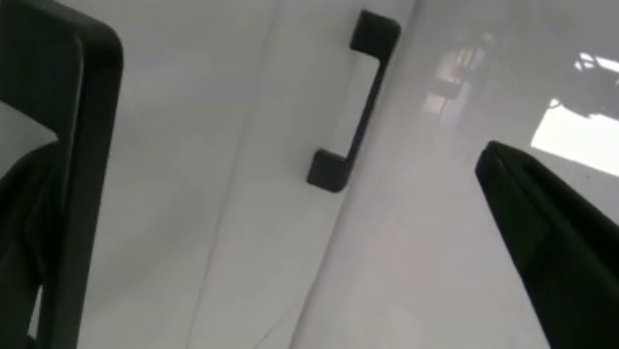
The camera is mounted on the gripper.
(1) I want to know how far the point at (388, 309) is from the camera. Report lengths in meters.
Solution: About 0.548 m
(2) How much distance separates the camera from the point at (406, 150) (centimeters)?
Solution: About 50.8 cm
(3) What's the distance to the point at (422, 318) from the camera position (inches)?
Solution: About 21.2 in
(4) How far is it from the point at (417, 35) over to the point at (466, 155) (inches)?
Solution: About 4.5 in
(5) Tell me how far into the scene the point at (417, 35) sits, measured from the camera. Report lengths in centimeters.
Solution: About 48.3 cm
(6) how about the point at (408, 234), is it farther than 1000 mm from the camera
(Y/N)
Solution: N
